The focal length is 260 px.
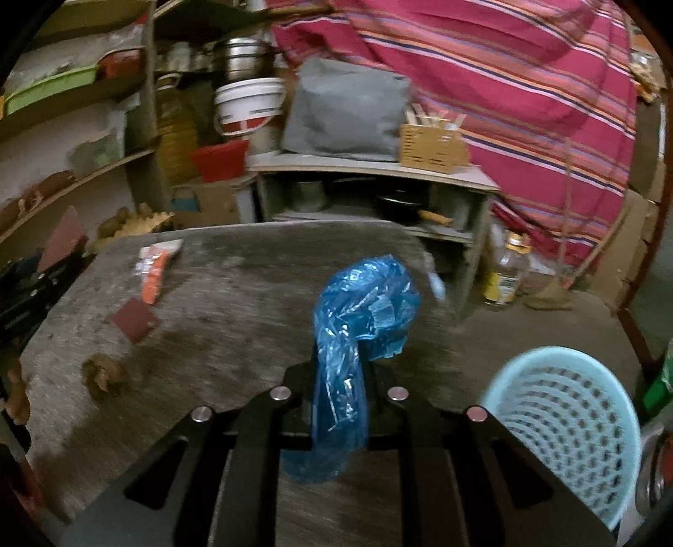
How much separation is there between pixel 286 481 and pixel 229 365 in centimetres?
13.1

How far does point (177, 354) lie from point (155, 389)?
5.2 centimetres

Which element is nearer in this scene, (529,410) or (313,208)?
(529,410)

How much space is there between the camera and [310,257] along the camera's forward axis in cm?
39.2

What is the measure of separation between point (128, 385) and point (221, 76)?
44.35 inches

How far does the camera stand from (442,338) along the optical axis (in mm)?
257

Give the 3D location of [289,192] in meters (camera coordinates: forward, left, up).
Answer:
(0.925, 0.184, 0.315)

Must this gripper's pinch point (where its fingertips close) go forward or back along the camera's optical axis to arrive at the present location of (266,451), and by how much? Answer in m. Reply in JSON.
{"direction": "back", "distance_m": 0.078}

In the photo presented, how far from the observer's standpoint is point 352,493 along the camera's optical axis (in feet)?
0.448

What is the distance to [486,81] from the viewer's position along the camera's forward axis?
0.685 m

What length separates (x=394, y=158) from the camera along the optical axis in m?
0.733

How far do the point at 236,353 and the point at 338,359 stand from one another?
0.191 meters

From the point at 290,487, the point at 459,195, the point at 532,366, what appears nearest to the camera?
the point at 290,487

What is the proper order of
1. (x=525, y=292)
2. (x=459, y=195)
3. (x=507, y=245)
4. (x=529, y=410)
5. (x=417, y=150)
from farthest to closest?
(x=525, y=292) > (x=507, y=245) > (x=459, y=195) > (x=417, y=150) > (x=529, y=410)

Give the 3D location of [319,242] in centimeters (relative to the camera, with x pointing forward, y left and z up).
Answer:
(42.7, 3.2, 5.6)

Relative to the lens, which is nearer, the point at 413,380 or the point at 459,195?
the point at 413,380

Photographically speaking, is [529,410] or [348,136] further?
[348,136]

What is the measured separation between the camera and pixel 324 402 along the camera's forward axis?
87 mm

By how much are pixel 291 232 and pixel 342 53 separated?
0.874m

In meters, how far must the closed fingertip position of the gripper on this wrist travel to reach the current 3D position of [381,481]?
0.116

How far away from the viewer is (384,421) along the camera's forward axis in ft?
0.216

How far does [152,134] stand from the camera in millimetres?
630

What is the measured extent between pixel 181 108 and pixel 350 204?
2.697ft

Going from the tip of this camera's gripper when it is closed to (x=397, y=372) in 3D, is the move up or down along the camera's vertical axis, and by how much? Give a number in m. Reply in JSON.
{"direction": "down", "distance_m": 0.052}

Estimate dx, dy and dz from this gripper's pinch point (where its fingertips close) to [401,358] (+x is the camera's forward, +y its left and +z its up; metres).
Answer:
(0.106, -0.059, -0.043)

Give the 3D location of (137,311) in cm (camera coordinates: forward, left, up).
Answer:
(28.4, 28.5, -5.0)

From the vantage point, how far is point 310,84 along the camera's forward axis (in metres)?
0.688
